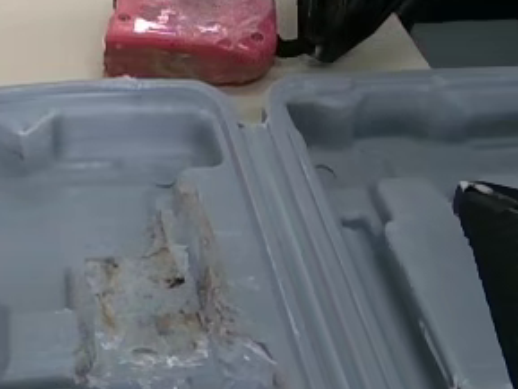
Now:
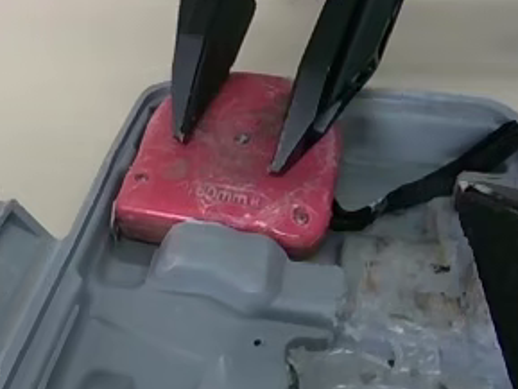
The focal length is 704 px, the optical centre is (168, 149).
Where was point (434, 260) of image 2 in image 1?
[167, 273]
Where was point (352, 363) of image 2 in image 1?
out of view
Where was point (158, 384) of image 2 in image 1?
out of view
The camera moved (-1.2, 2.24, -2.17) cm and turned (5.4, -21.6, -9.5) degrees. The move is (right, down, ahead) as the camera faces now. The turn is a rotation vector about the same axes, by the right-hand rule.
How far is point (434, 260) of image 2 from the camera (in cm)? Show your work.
Match in image 1: (167, 273)
Lens distortion: small
Corrected for the turn = (167, 273) rotated by (-5.4, 21.6, 9.5) degrees = (418, 376)
Parallax in y = 376 - 260 = 116 px
Pixels from centre = 376 - 149 = 227 px
Depth = (focal length × move down - pixels from centre × move ahead) / parallax = (704 × 2.24 - 227 × (-2.17)) / 116 = (1576.96 - (-492.59)) / 116 = 2069.55 / 116 = 17.8 cm
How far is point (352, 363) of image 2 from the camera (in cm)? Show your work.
Match in image 1: out of view, so can't triangulate
Depth by eye ≈ 15.8 cm
